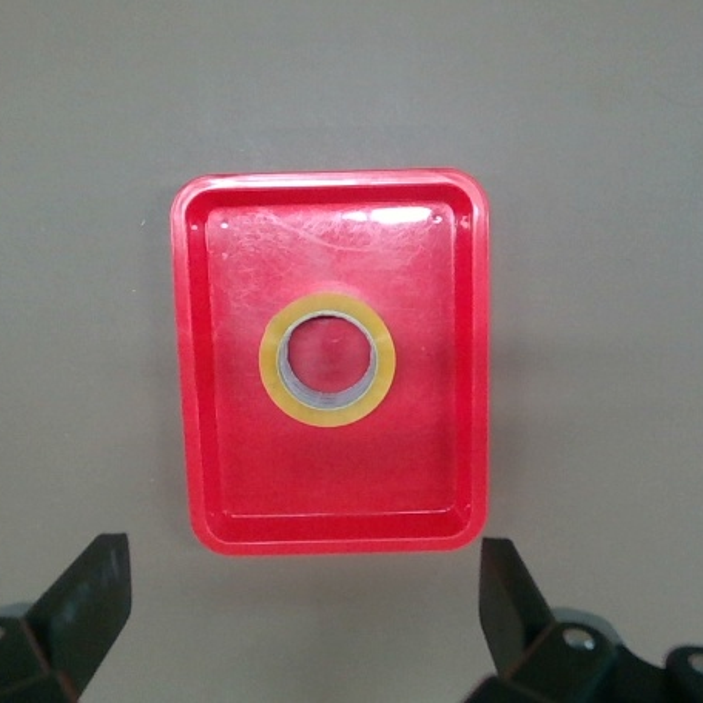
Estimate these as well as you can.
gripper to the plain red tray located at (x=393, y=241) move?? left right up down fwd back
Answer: 52 mm right, 100 mm up and 372 mm forward
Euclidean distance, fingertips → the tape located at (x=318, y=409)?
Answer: 328 mm
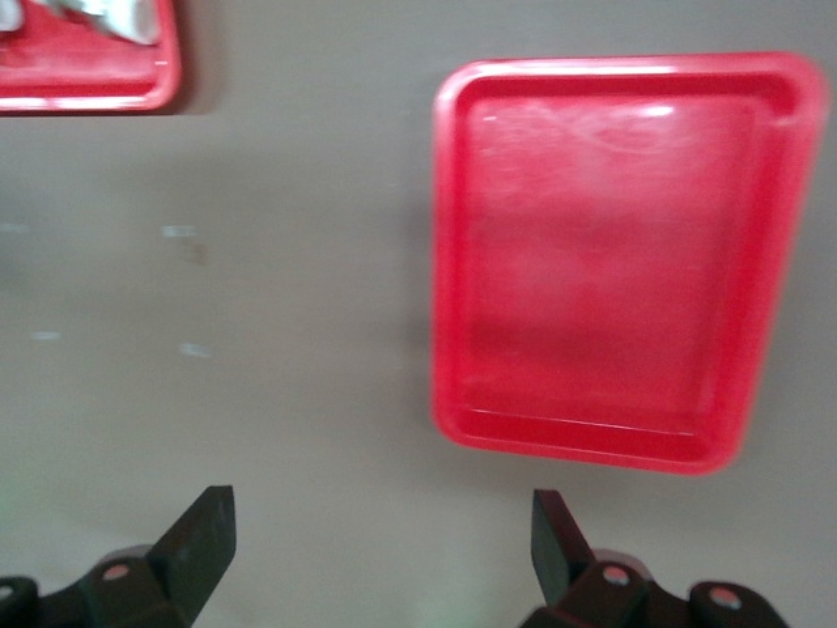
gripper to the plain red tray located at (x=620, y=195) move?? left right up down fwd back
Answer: 173 mm right, 128 mm up and 256 mm forward
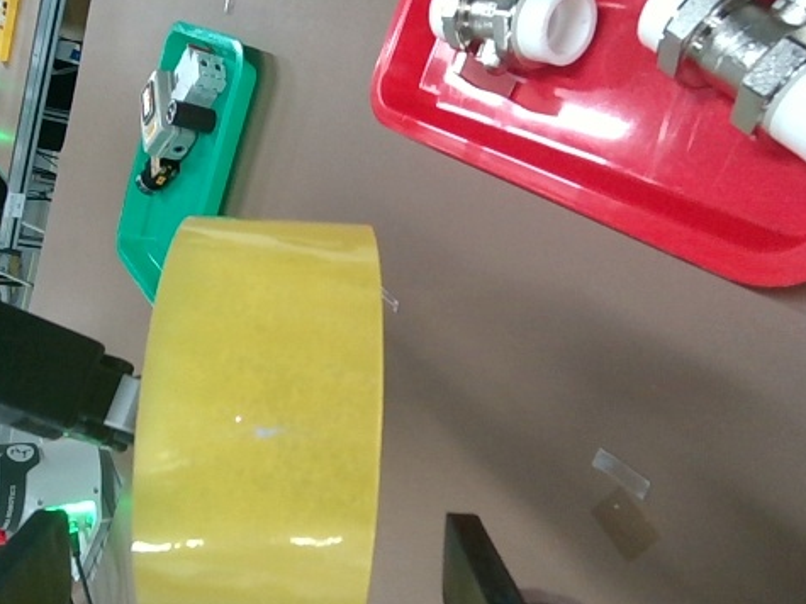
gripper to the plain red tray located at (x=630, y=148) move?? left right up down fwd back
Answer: 182 mm right, 113 mm up and 193 mm forward
